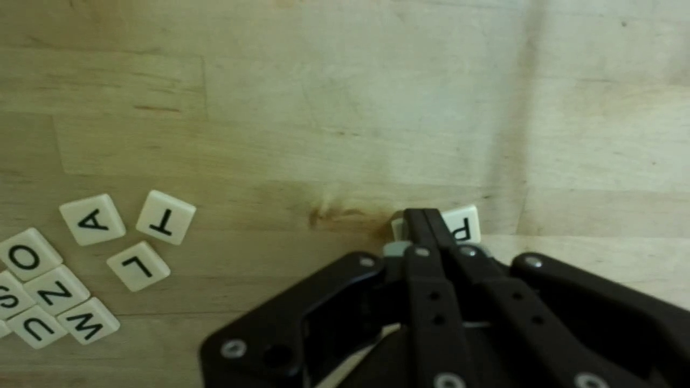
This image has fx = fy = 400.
Does the pale block at pixel column 58, row 291 surpass 2 in in width? (yes/no)
No
Report the depth value at the tile at pixel column 29, row 256. (Unit: inches) No need to be exact. Just the number.
6
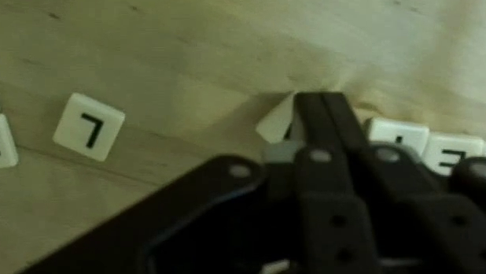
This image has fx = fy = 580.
Report the depth value at the block at pixel column 91, row 120. (Unit: inches) No need to be exact. Just the number.
7
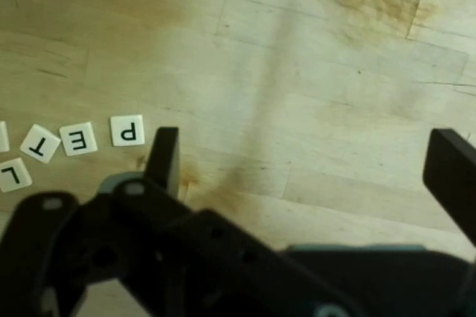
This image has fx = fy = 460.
Report the depth value at the tile at pixel column 78, row 138. (Unit: inches) No need to be exact. Just the number.
11
